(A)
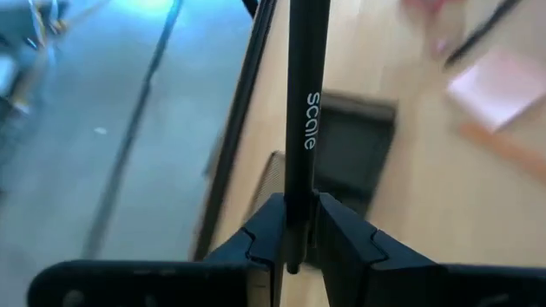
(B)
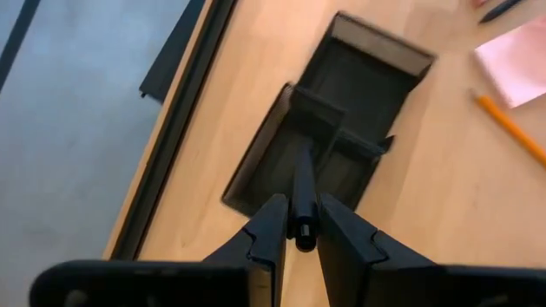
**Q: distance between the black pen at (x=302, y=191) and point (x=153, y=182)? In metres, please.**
0.232 m

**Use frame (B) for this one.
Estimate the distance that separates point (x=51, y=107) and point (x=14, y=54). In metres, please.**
0.332 m

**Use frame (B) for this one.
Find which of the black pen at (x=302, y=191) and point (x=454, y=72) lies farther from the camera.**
point (x=454, y=72)

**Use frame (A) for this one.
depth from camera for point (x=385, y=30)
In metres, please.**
0.409 m

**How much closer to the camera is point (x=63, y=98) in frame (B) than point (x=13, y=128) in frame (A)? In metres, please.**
1.000 m

